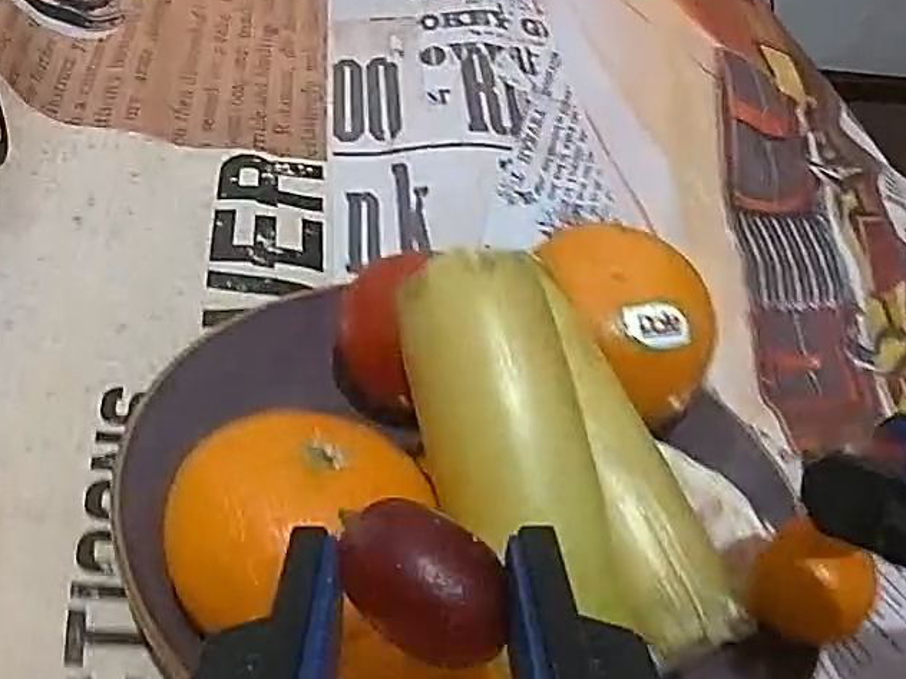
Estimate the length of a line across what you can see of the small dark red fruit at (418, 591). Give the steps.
Actual size: about 1.8 cm
Edge pixels: (385, 640), (462, 529)
Apparent size = sqrt((462 - 385)^2 + (640 - 529)^2) = 135 px
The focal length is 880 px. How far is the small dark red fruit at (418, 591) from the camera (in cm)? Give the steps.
Depth = focal length * actual size / apparent size = 880 * 1.8 / 135 = 11.7 cm
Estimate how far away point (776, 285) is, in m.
0.351
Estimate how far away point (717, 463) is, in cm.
26.9
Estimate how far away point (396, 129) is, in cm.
37.2
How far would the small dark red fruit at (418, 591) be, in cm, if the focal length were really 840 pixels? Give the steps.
Depth = focal length * actual size / apparent size = 840 * 1.8 / 135 = 11.2 cm
